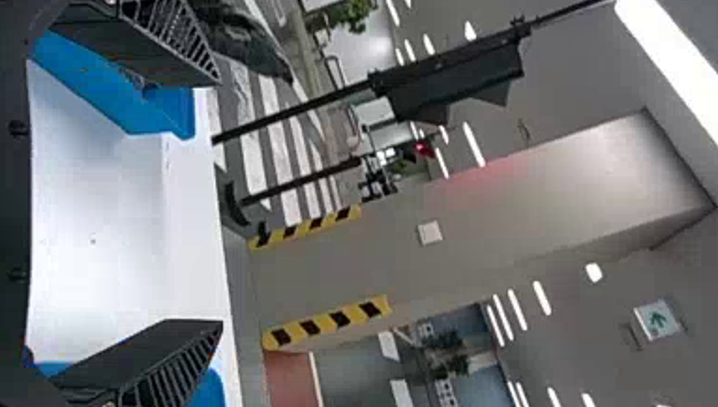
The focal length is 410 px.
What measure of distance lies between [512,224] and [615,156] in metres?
0.76

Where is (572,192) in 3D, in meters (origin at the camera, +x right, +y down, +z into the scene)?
(1.268, -0.067, 2.365)

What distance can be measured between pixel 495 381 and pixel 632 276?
30.377 feet

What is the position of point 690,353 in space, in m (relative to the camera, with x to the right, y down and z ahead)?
(2.395, 1.085, 2.845)

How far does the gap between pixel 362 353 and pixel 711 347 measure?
11.672 feet

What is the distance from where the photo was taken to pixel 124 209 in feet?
1.59

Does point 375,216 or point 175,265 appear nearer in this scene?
point 175,265

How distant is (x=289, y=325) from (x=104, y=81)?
86.54 inches

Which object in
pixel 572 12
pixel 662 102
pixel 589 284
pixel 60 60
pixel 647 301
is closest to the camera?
pixel 60 60

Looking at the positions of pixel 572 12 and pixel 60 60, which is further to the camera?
pixel 572 12

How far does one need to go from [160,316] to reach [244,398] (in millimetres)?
1832

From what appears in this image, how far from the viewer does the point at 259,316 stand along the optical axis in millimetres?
2522

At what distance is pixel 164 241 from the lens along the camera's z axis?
1.765 ft

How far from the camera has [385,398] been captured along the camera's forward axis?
566.5 cm

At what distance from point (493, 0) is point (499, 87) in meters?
2.92

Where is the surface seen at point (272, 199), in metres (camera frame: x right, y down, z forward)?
(-0.759, -0.033, 3.627)

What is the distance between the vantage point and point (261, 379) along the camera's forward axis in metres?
2.29

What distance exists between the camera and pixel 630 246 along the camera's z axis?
262.3 cm

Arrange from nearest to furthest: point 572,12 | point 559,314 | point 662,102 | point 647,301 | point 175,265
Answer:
point 175,265 < point 572,12 < point 662,102 < point 647,301 < point 559,314

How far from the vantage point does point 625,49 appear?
248.4 centimetres

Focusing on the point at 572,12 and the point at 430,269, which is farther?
the point at 430,269

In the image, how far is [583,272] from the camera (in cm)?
426.9

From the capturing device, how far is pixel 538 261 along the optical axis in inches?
92.70
